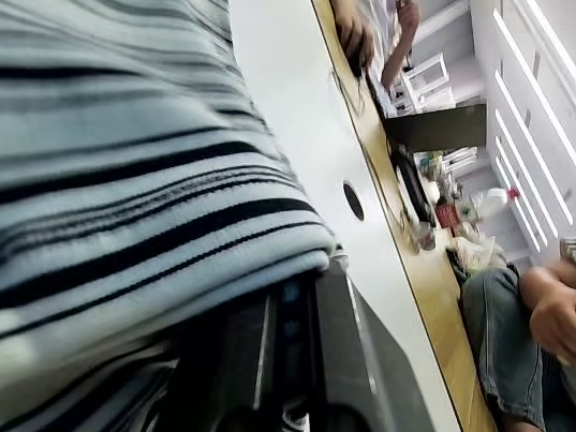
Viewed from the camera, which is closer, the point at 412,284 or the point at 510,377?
the point at 412,284

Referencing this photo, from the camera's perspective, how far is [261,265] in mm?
68

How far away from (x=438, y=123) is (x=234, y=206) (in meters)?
0.905

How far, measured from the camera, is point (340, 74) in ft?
1.963

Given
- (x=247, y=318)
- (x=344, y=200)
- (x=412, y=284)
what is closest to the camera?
(x=247, y=318)

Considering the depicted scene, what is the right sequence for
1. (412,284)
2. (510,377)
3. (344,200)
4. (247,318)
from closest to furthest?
(247,318), (344,200), (412,284), (510,377)

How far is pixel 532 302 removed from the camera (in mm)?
678

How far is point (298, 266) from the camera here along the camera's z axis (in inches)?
2.78

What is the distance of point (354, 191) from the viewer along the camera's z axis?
1.249 ft

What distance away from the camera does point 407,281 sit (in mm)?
422

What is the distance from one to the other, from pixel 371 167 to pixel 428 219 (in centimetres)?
24.6

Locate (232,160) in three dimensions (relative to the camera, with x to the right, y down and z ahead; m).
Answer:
(-0.014, -0.014, 0.086)

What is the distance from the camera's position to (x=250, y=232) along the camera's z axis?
7.2 cm

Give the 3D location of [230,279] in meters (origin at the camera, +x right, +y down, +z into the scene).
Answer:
(-0.012, 0.013, 0.066)

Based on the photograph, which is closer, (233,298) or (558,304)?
(233,298)

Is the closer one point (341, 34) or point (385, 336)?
point (385, 336)

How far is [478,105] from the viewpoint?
2.476 ft

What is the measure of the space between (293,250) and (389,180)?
0.574 m

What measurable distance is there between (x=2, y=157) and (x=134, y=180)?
31mm

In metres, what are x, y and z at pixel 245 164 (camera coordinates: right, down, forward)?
(-0.011, -0.013, 0.086)

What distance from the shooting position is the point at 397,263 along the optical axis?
420 mm

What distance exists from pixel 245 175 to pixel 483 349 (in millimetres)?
799

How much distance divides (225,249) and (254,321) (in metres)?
0.017
